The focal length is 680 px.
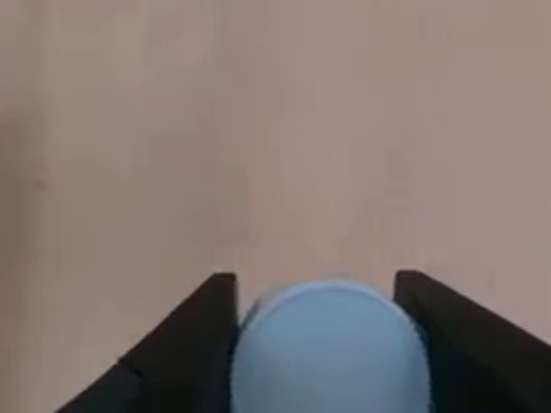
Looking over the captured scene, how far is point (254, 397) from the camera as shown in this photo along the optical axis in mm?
87

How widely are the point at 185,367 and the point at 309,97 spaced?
149 mm

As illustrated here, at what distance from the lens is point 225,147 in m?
0.209

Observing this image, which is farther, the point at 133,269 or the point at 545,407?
the point at 133,269

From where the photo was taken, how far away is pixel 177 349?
0.255 ft

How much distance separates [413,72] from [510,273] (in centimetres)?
7.3

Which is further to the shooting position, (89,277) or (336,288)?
(89,277)

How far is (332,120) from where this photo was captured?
0.213m

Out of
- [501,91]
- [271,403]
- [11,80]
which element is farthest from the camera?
[501,91]

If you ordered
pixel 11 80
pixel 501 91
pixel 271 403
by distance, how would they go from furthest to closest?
pixel 501 91 > pixel 11 80 > pixel 271 403

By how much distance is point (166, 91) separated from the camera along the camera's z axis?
0.205 metres

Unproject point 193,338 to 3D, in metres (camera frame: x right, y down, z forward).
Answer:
(-0.010, 0.016, 0.081)

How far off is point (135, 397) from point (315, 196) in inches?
6.00

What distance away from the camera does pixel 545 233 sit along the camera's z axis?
0.228 metres

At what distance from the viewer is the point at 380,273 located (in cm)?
22.0

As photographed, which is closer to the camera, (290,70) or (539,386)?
(539,386)

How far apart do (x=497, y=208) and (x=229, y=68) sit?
9.8 centimetres

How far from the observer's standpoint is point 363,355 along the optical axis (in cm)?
8.8

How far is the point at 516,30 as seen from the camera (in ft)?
0.721

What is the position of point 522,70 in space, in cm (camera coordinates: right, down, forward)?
(8.0, -4.4, 22.1)

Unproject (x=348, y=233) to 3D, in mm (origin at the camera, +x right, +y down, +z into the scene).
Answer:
(23, 8, 218)

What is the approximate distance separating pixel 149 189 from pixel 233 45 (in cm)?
5.1
